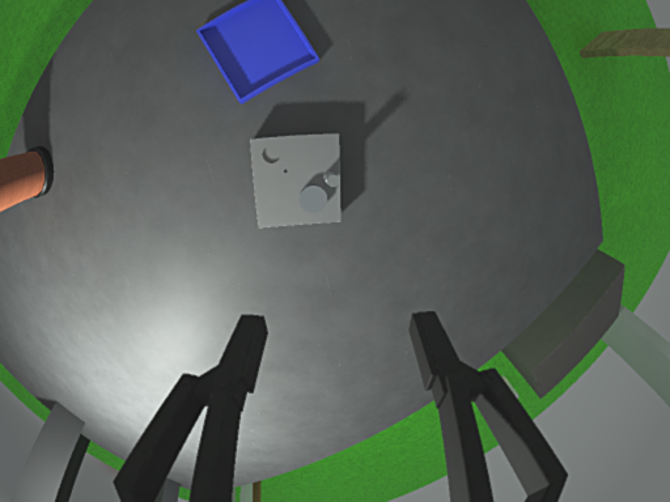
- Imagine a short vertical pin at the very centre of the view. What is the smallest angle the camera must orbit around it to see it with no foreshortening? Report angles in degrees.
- 65°.
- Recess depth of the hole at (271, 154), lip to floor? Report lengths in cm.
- 0.3 centimeters.
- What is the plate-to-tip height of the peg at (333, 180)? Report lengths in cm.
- 3.8 centimeters.
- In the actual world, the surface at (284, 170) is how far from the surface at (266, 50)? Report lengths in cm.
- 16.6 centimeters.
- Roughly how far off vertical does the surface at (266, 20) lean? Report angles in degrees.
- 90°.
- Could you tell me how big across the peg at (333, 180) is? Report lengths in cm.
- 1.4 centimeters.
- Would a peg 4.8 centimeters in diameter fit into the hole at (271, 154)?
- No.
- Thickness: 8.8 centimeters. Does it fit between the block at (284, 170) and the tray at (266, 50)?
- No.
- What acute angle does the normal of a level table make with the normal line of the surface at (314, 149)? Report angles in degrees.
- 0°.
